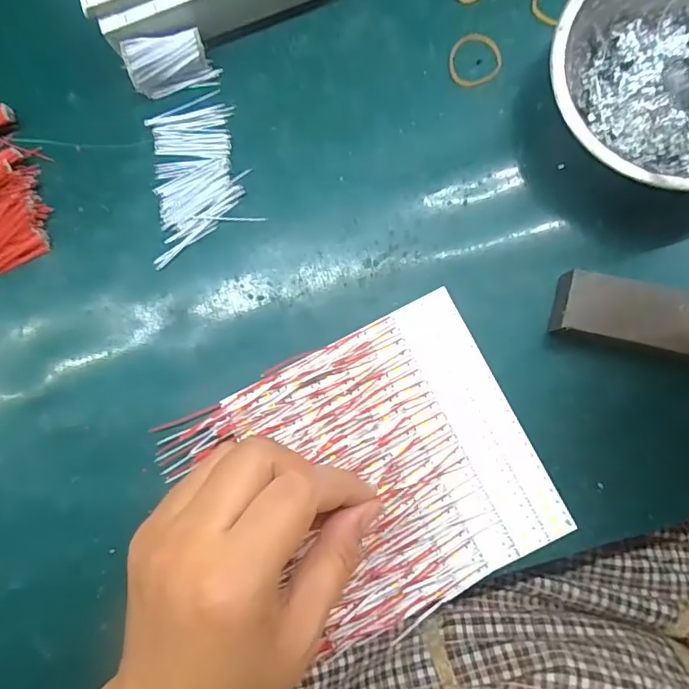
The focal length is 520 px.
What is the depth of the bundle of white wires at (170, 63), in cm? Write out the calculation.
Opposite edges: (127, 74), (203, 44)
Actual size: about 4.8 cm
Apparent size = sqrt((203 - 127)^2 + (74 - 44)^2) = 82 px
Distance = focal length * actual size / apparent size = 520 * 4.8 / 82 = 30.4 cm
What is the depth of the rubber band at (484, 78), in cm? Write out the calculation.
Opposite edges: (475, 33), (475, 87)
Actual size: about 3.1 cm
Apparent size = 87 - 33 = 54 px
Distance = focal length * actual size / apparent size = 520 * 3.1 / 54 = 29.9 cm
